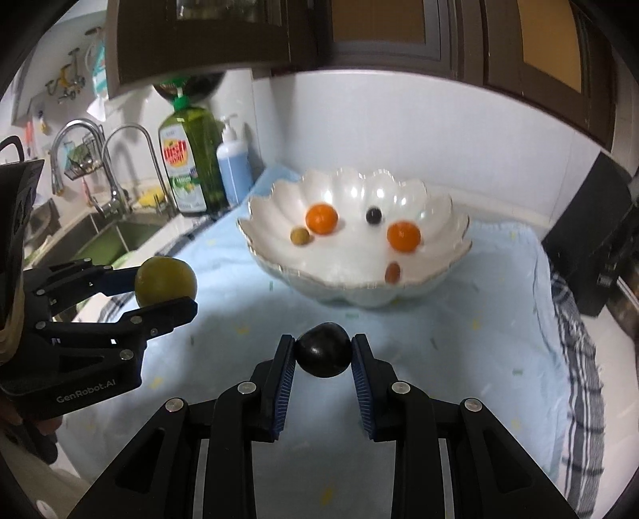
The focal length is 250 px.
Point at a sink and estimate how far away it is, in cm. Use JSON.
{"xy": [116, 240], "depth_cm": 56.9}
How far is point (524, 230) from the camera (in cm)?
30.0
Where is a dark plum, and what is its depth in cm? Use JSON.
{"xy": [324, 355], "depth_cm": 10.9}
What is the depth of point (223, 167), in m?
0.392
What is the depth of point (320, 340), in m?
0.113
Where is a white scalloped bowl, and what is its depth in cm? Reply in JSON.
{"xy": [352, 294], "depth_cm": 20.2}
